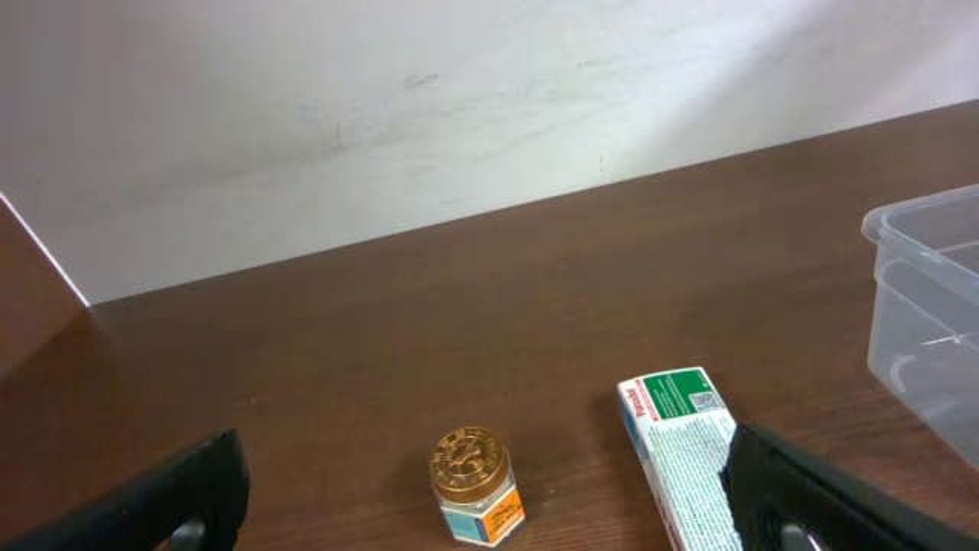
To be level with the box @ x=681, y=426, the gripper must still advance 5.0 in.
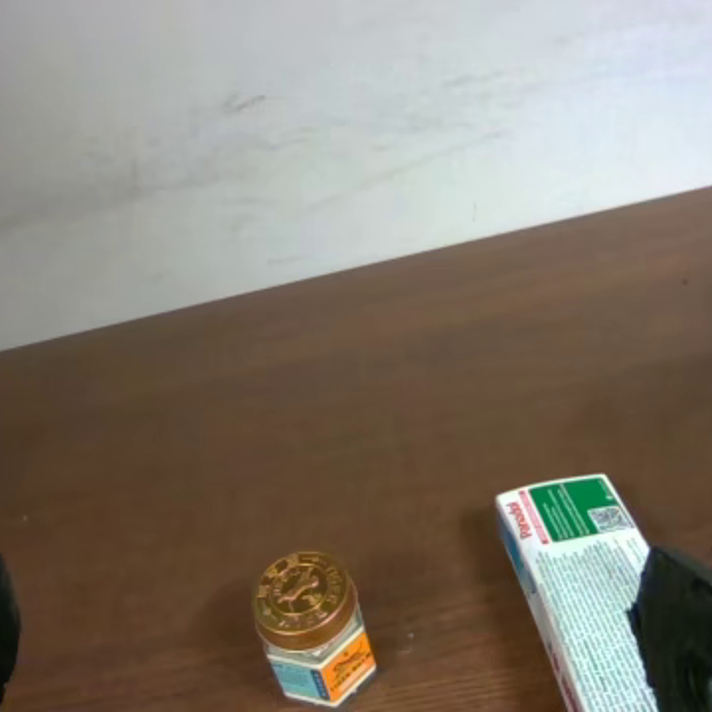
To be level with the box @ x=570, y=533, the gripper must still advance 5.4 in.
